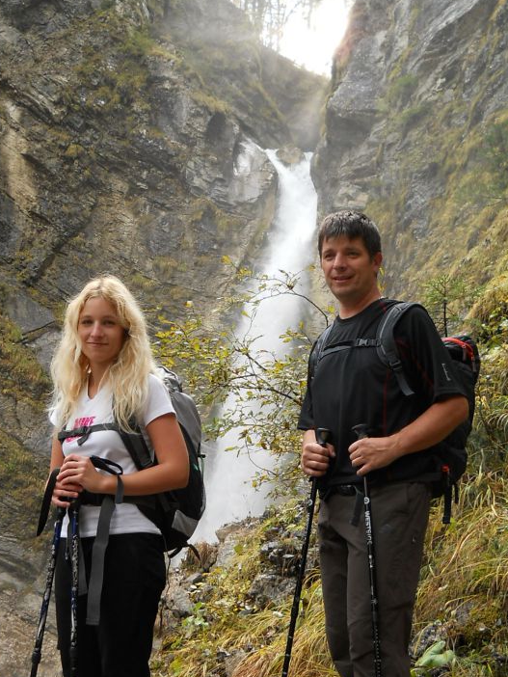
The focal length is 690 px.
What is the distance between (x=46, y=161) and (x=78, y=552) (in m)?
18.7

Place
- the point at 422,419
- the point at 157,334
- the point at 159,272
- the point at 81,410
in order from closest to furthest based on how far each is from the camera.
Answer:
the point at 422,419 < the point at 81,410 < the point at 157,334 < the point at 159,272

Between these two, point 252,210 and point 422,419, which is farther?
point 252,210

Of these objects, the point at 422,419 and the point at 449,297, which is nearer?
the point at 422,419

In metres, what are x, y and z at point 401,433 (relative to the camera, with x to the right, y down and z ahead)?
(0.48, 0.31, 2.26)

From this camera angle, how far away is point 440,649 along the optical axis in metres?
3.46

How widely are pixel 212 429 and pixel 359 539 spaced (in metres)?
4.22

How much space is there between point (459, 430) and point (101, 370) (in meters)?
1.38

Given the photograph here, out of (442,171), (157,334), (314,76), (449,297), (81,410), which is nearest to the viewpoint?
(81,410)

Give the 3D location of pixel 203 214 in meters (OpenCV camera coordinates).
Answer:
(-1.59, -3.92, 22.05)

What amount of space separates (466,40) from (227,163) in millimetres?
8407

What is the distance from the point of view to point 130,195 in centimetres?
2113

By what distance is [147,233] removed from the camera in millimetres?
20880

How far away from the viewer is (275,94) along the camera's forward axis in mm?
29480

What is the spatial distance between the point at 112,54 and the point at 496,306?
18225 millimetres

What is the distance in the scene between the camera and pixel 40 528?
9.15ft

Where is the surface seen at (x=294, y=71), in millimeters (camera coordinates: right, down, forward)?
(1772, -11716, 30944)

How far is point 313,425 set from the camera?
2.68 meters

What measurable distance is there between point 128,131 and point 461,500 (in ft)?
62.3

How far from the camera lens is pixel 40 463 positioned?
1639cm

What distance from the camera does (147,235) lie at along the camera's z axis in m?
20.8

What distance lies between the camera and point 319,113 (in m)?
29.2
